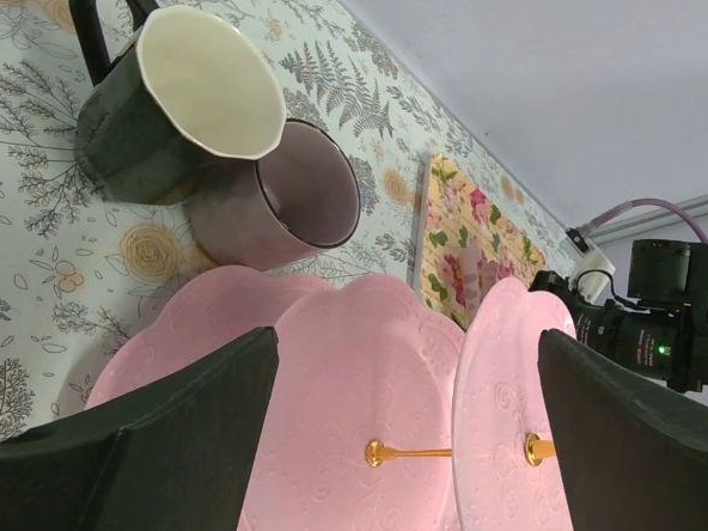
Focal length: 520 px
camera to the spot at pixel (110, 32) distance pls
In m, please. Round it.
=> 0.37 meters
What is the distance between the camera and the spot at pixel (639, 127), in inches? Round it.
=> 28 inches
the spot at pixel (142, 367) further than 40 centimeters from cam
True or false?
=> false
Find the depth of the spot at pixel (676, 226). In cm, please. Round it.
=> 86 centimeters
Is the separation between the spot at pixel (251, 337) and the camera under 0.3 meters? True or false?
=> true
